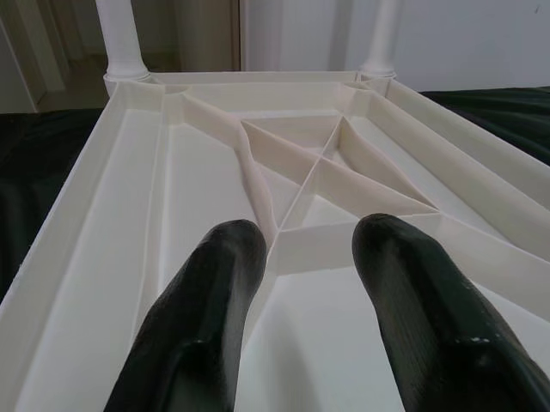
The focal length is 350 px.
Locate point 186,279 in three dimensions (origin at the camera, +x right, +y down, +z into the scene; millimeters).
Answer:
(-18, 14, 68)

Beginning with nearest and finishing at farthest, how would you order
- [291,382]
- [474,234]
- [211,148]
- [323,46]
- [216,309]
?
[216,309], [291,382], [474,234], [211,148], [323,46]

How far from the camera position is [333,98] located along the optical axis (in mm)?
407

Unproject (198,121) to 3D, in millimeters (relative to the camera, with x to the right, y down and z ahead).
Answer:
(-80, -82, 339)

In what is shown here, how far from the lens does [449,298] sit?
0.203ft

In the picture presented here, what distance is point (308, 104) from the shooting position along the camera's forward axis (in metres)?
0.402

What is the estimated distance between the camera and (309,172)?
0.244 meters

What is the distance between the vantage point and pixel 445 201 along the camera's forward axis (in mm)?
265

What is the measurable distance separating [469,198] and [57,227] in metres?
0.271

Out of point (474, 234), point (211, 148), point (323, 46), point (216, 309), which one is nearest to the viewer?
point (216, 309)

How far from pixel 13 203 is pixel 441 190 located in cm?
31.8

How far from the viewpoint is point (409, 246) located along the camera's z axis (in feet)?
0.249

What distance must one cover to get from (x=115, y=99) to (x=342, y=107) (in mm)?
245

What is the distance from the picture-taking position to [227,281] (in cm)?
6.8

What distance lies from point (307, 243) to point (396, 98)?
326 millimetres

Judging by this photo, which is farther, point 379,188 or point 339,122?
point 339,122

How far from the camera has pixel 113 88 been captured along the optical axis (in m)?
0.362

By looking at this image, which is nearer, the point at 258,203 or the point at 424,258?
the point at 424,258

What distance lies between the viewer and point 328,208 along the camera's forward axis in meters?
0.247

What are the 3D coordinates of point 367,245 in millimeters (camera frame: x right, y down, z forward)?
(23, 11, 94)

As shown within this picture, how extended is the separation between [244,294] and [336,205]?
0.578 ft

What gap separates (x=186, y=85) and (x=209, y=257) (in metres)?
0.322
